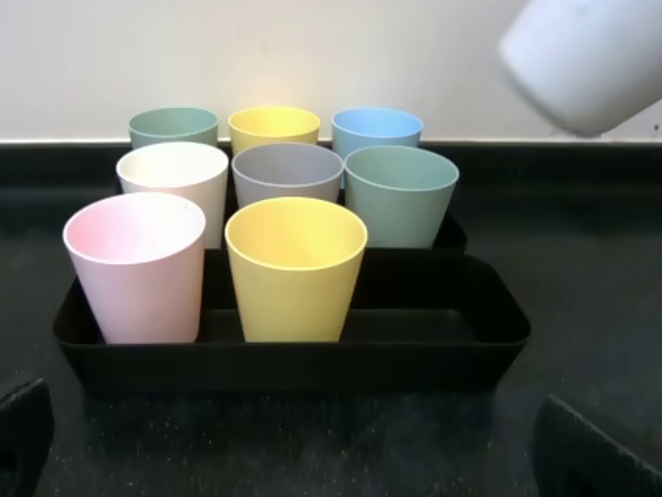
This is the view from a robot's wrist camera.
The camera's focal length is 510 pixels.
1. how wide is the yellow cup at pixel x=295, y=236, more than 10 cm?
Nope
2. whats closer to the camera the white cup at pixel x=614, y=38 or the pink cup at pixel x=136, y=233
The white cup is nearer.
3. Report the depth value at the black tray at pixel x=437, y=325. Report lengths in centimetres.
Close to 33.8 cm.
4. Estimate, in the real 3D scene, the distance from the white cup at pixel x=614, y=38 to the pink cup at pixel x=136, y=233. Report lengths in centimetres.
Just about 24.5 cm.
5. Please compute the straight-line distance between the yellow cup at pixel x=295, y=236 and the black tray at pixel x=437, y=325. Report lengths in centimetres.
Around 12.1 cm.
